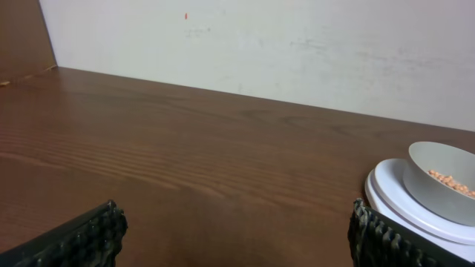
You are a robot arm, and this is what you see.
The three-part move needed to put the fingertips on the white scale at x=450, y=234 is 0.233 m to the right, 0.143 m down and 0.117 m forward.
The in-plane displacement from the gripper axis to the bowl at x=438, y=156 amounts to 0.281 m to the right and 0.105 m down.
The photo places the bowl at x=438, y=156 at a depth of 0.336 m.
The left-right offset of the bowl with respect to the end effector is 0.281 m to the right.
